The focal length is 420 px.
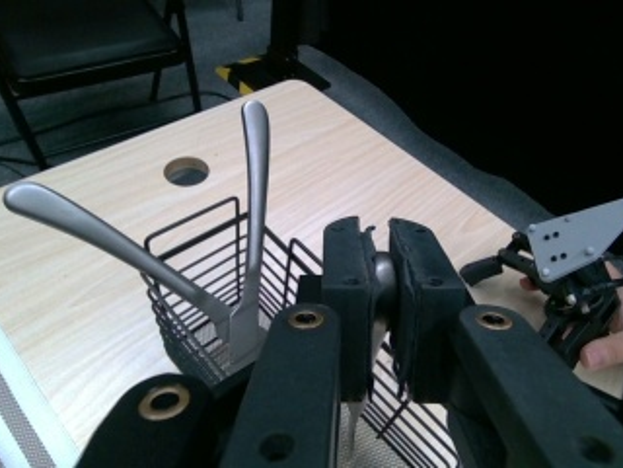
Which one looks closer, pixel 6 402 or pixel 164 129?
pixel 6 402

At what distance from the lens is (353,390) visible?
0.268ft

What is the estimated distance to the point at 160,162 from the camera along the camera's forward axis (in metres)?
0.494

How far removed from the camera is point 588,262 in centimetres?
28.3

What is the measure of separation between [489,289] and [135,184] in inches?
15.52

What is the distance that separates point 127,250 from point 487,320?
0.212 meters

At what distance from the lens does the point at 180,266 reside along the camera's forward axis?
40.6cm

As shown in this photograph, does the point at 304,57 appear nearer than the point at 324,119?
No

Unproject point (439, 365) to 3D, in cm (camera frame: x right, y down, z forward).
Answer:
(2.5, 2.6, 8.1)

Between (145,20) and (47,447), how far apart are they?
1.093 m

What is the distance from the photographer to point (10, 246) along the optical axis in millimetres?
402

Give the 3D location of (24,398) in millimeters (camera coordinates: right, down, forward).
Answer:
(-209, 120, 320)

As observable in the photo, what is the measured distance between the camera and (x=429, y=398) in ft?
0.273

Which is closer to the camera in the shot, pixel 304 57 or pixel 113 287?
pixel 113 287

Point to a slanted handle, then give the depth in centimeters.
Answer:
(73, 215), 22.2 centimeters

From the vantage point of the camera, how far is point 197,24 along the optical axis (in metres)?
2.044

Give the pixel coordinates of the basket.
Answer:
(197,264)

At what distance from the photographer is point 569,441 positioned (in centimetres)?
4.5

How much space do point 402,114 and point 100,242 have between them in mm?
1476
